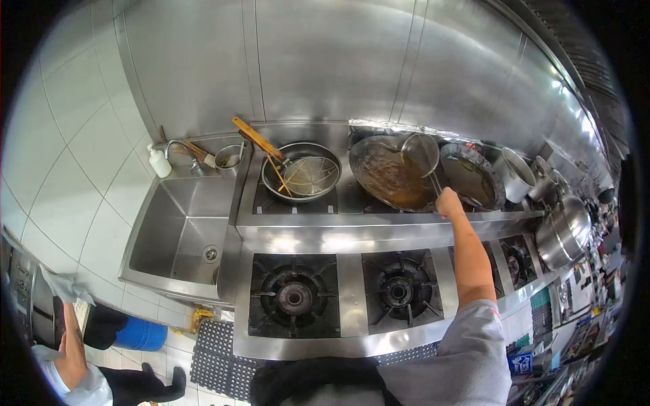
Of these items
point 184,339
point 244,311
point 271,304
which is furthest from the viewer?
point 184,339

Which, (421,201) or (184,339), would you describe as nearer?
(421,201)

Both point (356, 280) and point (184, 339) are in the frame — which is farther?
point (184, 339)

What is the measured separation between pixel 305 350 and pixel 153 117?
1193 mm

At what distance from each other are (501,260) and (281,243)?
1038 millimetres

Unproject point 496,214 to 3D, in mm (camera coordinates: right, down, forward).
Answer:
(915, 32, 775)

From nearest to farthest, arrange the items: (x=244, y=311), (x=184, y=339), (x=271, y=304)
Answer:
1. (x=244, y=311)
2. (x=271, y=304)
3. (x=184, y=339)

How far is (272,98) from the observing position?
0.799 m

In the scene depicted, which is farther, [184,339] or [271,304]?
[184,339]

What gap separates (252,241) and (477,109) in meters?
1.212

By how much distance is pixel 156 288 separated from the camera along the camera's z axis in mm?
802

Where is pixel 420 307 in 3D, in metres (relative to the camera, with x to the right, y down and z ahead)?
(0.359, 0.352, 0.611)

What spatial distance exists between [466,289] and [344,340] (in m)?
0.412

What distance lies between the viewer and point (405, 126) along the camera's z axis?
2.698 ft

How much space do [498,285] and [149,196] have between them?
5.625 ft

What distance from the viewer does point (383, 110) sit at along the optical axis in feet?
2.554

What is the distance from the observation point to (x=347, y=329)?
1.889 feet

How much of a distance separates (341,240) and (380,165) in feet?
1.070

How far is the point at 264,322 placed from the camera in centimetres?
58.2

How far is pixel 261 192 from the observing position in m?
0.771

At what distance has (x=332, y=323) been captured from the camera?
0.585 meters

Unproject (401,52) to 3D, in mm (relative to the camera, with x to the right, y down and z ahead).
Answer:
(304, -572, 560)

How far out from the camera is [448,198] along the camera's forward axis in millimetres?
494
